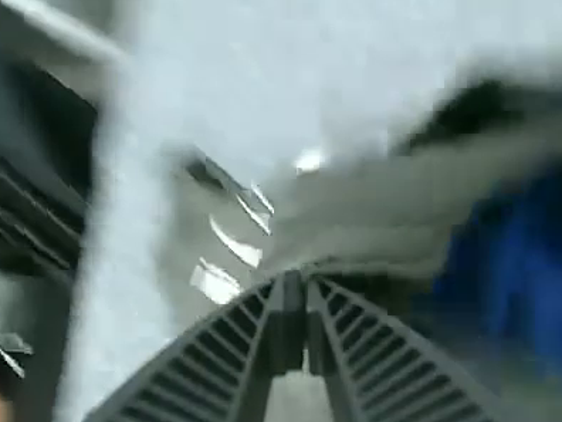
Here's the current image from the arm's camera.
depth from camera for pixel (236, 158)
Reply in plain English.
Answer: Close to 39.2 cm.
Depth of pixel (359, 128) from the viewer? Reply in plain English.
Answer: That's 34.3 cm.
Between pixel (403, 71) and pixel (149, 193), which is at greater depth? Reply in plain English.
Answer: Pixel (149, 193) is further away.
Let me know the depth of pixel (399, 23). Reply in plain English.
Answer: 33.5 cm from the camera.
